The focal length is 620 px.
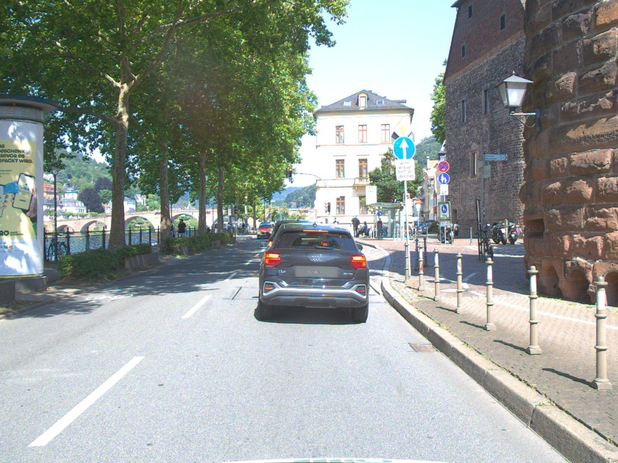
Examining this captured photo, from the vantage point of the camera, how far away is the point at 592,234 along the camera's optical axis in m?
9.94

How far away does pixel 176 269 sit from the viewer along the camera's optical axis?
22.3 m

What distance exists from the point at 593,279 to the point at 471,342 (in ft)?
12.1

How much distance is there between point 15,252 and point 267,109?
24485 millimetres

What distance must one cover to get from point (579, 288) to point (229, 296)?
21.7 ft

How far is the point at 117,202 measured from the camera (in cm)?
2333

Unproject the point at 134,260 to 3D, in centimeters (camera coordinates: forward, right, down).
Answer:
(2197, -616, 97)

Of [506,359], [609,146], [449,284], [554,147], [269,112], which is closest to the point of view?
[506,359]

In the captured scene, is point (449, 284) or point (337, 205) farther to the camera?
point (337, 205)

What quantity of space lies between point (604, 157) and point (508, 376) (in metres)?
5.20

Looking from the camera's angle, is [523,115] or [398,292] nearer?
[523,115]

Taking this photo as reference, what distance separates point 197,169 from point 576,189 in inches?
1494

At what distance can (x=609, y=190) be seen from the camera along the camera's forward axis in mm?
9582

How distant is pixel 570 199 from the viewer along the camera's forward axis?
10.4 m

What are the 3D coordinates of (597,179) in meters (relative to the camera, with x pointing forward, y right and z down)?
(9.86, 4.57, -0.79)

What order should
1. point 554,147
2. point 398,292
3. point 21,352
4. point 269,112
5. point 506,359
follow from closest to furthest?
point 506,359 → point 21,352 → point 554,147 → point 398,292 → point 269,112

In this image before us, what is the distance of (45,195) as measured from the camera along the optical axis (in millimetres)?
14980

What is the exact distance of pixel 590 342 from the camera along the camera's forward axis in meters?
6.98

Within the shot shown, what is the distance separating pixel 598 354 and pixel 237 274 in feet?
42.0

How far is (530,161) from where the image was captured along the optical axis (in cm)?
1207

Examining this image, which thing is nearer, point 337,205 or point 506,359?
point 506,359

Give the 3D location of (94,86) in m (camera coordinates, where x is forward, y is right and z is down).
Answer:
(26.84, -9.24, -5.97)

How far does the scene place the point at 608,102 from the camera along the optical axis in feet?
31.4
